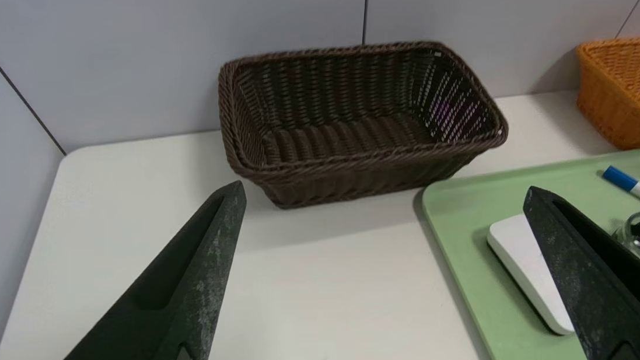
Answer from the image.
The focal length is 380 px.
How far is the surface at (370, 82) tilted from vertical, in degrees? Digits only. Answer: 8
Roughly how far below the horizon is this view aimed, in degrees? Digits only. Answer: 46
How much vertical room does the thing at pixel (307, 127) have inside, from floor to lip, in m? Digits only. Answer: 0.09
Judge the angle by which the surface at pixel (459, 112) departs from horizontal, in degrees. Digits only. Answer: 76
